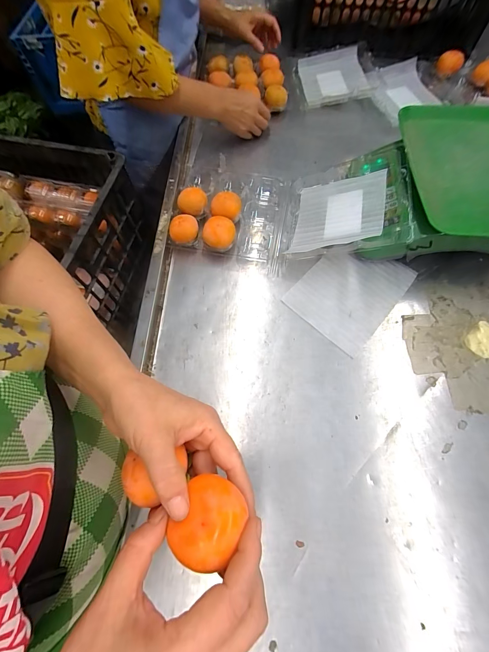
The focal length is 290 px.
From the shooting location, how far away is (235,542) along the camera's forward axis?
0.183 m

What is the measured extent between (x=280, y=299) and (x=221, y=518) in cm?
37.0

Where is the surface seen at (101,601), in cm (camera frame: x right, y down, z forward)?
(-8.2, 15.8, 16.9)

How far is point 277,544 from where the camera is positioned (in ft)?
1.202

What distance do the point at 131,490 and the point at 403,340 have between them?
0.446 m

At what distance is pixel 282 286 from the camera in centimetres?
52.0

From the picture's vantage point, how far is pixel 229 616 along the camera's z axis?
15.7cm

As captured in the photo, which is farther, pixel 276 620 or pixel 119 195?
pixel 119 195

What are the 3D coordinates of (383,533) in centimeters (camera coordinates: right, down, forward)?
(17.6, 26.3, 37.3)

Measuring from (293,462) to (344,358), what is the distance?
174 millimetres

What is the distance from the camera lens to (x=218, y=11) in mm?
800

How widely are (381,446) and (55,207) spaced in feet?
2.480

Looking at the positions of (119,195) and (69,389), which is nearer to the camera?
(69,389)

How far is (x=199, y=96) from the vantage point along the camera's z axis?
60.0cm

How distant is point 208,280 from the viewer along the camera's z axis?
518 mm

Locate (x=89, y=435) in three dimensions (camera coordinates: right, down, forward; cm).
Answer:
(-15.1, 10.6, 28.6)

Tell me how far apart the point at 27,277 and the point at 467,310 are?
622 mm

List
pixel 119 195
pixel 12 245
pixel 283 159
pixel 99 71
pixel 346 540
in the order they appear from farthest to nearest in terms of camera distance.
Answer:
1. pixel 283 159
2. pixel 119 195
3. pixel 99 71
4. pixel 346 540
5. pixel 12 245

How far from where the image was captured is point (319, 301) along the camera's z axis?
0.501 metres

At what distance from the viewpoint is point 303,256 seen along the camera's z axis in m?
0.486

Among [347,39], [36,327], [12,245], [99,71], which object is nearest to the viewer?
[36,327]

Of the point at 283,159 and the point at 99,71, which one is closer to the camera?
the point at 99,71

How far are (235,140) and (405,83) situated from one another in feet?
1.703
